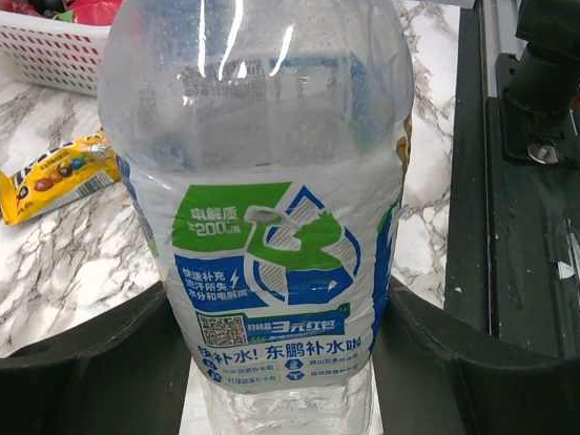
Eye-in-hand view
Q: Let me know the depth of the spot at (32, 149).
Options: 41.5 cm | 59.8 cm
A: 41.5 cm
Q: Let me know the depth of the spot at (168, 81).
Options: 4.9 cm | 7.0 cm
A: 7.0 cm
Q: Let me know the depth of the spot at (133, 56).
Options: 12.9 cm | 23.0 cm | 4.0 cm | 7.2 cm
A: 7.2 cm
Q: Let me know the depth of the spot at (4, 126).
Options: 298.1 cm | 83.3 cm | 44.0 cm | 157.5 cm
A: 44.0 cm
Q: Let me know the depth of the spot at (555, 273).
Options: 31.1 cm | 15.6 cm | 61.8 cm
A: 31.1 cm
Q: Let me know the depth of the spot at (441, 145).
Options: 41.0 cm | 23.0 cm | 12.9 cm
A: 41.0 cm
